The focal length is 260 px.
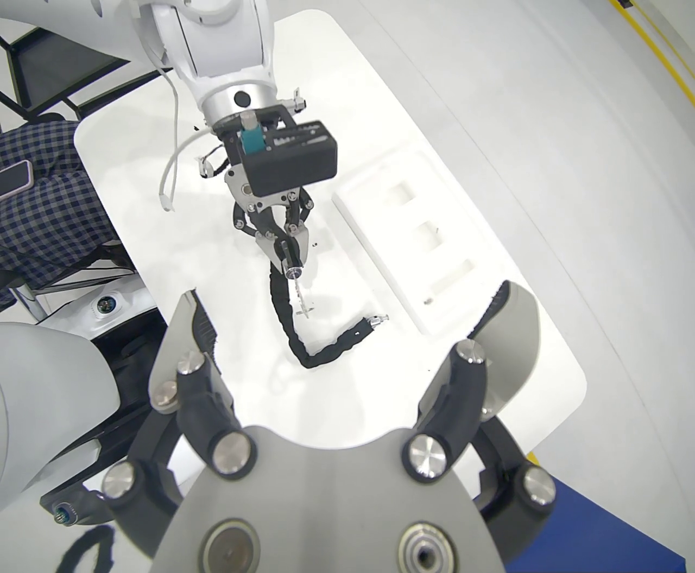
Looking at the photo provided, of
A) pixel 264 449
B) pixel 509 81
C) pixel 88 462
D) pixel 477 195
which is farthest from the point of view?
pixel 509 81

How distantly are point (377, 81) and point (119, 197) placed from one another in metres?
0.556

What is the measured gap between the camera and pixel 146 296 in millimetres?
681

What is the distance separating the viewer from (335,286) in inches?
18.44

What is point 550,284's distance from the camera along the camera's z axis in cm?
115.4

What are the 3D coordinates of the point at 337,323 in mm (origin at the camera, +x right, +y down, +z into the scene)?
(-1, 81, 461)

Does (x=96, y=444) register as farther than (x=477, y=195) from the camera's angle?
No

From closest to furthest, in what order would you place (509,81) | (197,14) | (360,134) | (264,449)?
(264,449) < (197,14) < (360,134) < (509,81)

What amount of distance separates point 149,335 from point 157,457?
0.856 meters

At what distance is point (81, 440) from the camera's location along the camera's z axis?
0.325m

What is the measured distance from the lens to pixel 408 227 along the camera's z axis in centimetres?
46.4

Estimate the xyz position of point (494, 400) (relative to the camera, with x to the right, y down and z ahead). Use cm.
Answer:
(5.0, 3.9, 7.8)

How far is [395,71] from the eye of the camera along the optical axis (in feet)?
4.058

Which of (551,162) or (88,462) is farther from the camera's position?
(551,162)

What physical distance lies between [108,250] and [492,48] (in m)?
2.046

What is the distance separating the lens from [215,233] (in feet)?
1.523

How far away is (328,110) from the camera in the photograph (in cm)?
50.7

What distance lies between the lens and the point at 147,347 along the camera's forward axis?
74.4 centimetres

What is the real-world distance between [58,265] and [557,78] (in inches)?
92.10

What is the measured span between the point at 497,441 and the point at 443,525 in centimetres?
4.2

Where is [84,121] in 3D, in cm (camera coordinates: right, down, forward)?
(-50.4, -31.5, 47.2)

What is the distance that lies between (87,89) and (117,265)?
3.033 feet

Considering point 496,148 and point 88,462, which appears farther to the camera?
point 496,148
